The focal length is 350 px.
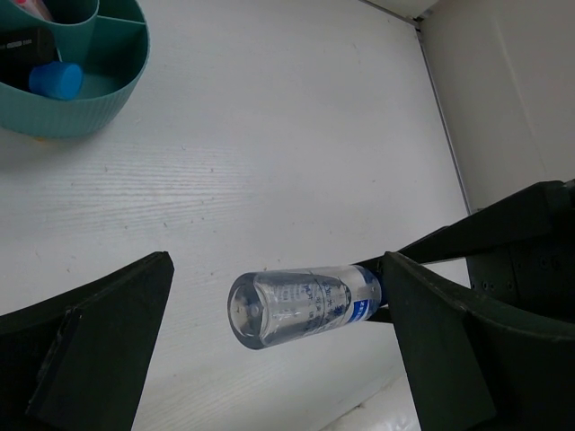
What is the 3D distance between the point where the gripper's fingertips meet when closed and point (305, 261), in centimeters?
33.0

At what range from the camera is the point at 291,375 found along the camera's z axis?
0.425 meters

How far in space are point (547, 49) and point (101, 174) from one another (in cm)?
85.2

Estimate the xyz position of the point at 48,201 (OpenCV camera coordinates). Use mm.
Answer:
(-217, -17, 312)

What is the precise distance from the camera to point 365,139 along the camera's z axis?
2.029 ft

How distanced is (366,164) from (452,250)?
0.447 meters

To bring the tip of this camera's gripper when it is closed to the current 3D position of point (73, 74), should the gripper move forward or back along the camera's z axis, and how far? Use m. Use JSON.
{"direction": "forward", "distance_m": 0.090}

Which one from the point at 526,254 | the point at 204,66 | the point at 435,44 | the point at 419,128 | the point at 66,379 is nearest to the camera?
the point at 66,379

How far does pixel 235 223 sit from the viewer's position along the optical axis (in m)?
0.424

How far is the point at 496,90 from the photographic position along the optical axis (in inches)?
30.97

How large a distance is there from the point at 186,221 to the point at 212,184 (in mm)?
57

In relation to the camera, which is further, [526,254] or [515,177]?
[515,177]

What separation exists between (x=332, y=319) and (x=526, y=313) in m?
0.089

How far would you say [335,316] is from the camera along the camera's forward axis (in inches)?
6.35

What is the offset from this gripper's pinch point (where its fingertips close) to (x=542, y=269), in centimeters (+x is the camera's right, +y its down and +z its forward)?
(11.9, 0.6, 0.6)

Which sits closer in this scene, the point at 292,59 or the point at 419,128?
the point at 292,59

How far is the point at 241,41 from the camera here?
19.43 inches

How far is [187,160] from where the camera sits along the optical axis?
15.88 inches

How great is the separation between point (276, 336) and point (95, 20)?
292mm

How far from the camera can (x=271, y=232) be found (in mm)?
454

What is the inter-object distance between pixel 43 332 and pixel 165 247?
305mm

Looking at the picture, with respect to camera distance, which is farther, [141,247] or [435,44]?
[435,44]

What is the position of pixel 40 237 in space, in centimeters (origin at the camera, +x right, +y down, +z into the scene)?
(-21.7, 1.5, 30.3)

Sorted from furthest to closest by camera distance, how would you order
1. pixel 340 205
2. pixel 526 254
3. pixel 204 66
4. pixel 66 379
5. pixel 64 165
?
1. pixel 340 205
2. pixel 204 66
3. pixel 64 165
4. pixel 526 254
5. pixel 66 379

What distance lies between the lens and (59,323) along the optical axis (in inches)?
3.06

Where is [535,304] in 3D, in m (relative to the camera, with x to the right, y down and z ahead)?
(0.114, 0.039, 0.162)

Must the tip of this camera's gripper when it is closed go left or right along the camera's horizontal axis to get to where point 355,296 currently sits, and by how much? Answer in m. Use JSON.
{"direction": "right", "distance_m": 0.038}
